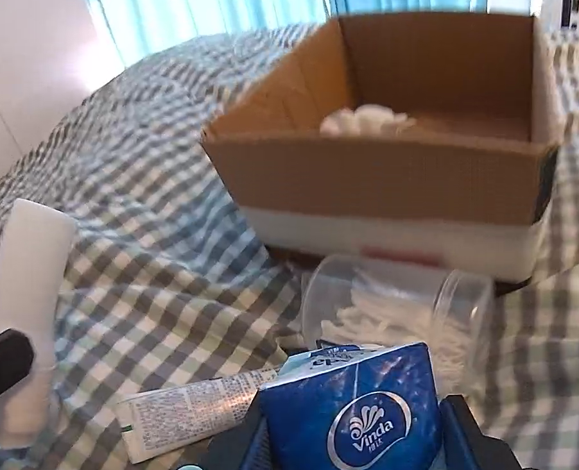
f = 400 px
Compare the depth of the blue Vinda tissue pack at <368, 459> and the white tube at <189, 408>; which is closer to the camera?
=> the blue Vinda tissue pack
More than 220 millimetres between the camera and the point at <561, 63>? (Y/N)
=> Y
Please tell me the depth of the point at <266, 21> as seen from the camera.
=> roughly 1603 millimetres
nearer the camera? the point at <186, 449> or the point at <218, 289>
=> the point at <186, 449>
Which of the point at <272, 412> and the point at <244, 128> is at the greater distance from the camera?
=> the point at <244, 128>
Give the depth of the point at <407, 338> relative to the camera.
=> roughly 186 millimetres
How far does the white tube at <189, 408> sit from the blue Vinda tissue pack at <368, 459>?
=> roughly 112 millimetres
